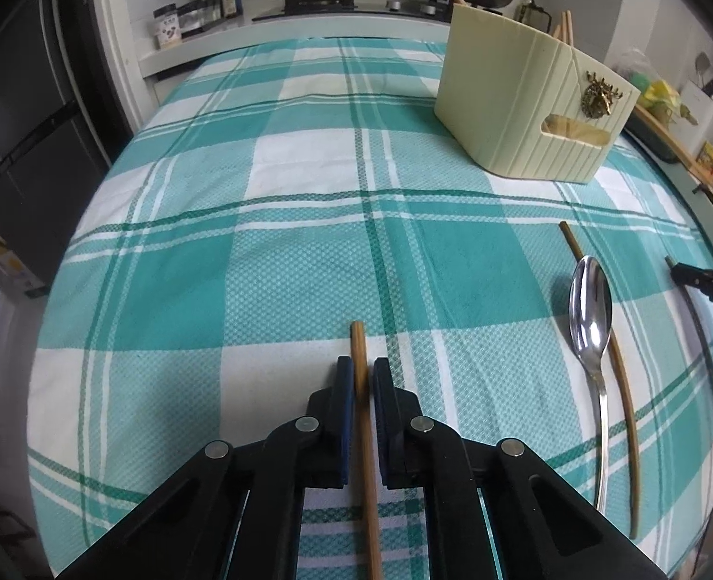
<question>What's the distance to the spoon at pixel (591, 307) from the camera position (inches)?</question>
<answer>4.9 in</answer>
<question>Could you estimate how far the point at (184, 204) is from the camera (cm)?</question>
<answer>17.4 cm</answer>
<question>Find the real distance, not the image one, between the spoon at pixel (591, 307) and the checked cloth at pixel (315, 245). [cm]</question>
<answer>16.0 cm</answer>
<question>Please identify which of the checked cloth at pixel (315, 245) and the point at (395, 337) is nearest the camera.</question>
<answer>the point at (395, 337)</answer>
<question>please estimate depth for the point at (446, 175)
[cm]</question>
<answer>19.6 cm</answer>
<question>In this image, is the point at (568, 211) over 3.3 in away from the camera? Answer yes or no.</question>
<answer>yes</answer>
